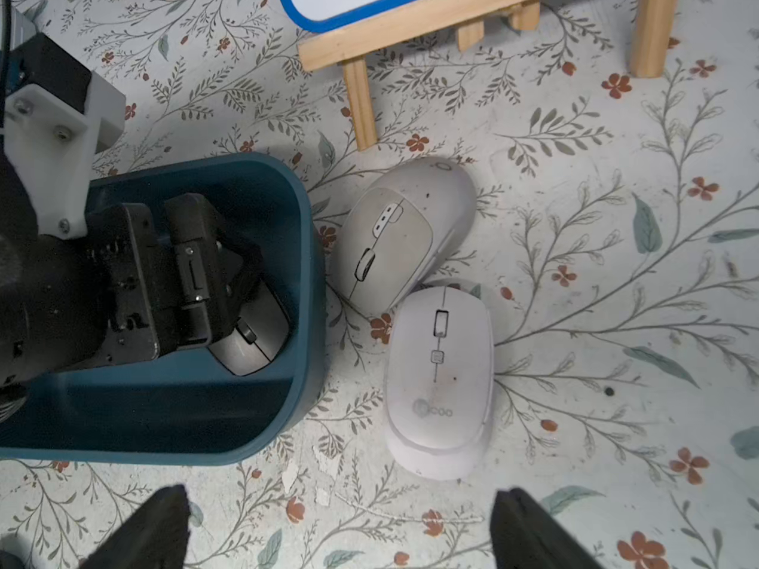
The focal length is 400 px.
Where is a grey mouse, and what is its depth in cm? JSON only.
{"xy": [247, 350], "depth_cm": 25.3}
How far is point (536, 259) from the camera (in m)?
0.244
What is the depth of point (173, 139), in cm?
35.5
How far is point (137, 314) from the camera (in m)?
0.175
